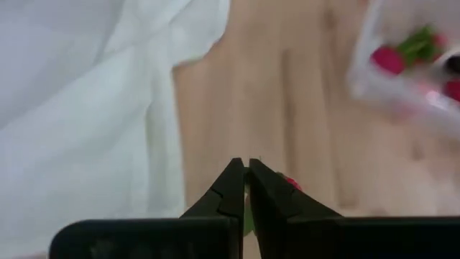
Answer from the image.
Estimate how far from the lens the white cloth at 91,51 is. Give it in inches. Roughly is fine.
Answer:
Its depth is about 9 in.
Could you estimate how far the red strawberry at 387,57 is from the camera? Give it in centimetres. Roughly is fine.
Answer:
It's 22 cm away.
